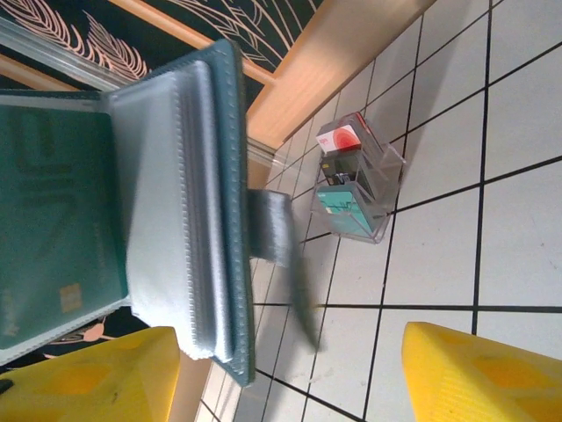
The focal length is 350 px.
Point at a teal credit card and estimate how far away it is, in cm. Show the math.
Location: (61, 233)
Opposite edges: (63, 111), (63, 323)
Size in the image = 323 - 111 = 212 px
True size ≈ 8.6 cm
Depth = focal length · true size / size in the image = 350 · 8.6 / 212 = 14.2 cm
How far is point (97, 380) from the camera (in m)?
0.070
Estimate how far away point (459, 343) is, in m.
0.076
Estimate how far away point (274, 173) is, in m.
0.847
